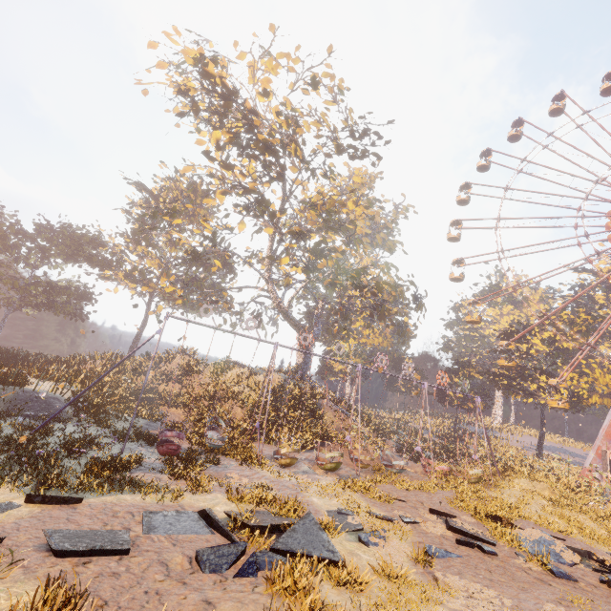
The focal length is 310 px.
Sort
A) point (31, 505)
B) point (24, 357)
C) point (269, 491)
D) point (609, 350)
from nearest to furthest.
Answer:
1. point (31, 505)
2. point (269, 491)
3. point (24, 357)
4. point (609, 350)

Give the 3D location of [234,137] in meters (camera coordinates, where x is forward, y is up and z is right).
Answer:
(20.09, 11.02, -4.68)

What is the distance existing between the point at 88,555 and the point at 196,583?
222 cm

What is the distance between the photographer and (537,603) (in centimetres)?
713

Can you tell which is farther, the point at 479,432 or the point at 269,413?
the point at 479,432

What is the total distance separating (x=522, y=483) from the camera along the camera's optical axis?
2336cm

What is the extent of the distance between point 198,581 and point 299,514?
4405 millimetres

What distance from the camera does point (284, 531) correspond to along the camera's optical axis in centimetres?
862

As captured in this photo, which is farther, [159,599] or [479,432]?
[479,432]

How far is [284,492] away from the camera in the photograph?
39.3 ft

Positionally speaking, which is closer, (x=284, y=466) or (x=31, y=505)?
(x=31, y=505)

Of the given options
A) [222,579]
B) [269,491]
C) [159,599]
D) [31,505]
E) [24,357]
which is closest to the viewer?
[159,599]

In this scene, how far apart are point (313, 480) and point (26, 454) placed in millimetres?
11468

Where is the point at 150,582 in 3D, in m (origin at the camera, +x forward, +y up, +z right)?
(5.71, -5.18, -2.90)

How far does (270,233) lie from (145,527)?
77.8ft

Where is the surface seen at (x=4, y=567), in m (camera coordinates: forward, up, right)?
(5.32, -4.57, -5.25)

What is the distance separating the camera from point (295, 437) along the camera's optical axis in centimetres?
2066

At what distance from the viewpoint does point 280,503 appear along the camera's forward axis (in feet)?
32.6

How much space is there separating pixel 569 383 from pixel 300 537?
146 ft

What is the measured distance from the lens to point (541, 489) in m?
22.4

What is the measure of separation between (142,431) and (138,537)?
9.97 meters

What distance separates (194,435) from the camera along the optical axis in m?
17.5

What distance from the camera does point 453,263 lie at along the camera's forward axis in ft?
127
